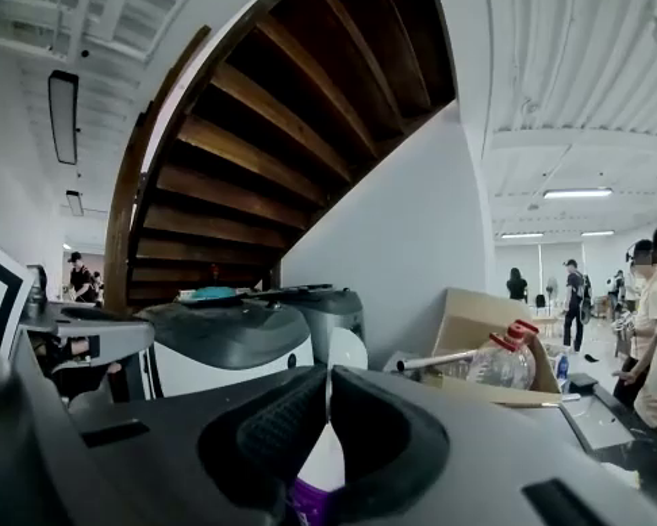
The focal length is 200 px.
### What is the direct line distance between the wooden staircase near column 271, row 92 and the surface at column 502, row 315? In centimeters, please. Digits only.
172.3

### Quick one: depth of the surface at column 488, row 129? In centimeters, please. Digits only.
123.5

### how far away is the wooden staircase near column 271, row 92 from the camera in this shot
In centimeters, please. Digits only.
82.2

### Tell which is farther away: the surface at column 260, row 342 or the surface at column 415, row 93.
surface at column 415, row 93

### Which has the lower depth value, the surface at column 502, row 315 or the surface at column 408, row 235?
surface at column 502, row 315

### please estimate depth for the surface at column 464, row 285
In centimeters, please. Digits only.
118.8

